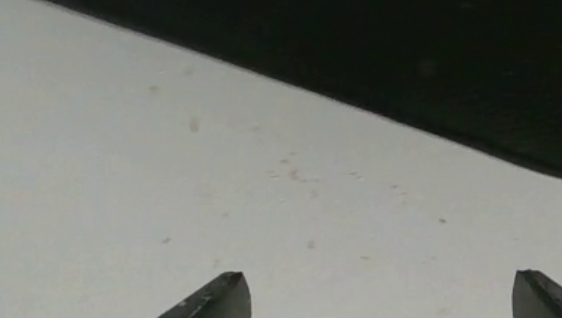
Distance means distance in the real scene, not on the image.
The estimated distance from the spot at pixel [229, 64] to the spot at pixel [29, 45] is 0.061 m.
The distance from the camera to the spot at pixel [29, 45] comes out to 0.215 m.
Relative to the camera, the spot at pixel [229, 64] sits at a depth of 0.230 m.
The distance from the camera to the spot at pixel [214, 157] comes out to 0.234 m.
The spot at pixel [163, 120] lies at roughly 0.228 m from the camera.
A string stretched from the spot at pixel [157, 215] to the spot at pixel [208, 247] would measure 0.021 m.
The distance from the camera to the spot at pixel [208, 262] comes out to 0.240 m.
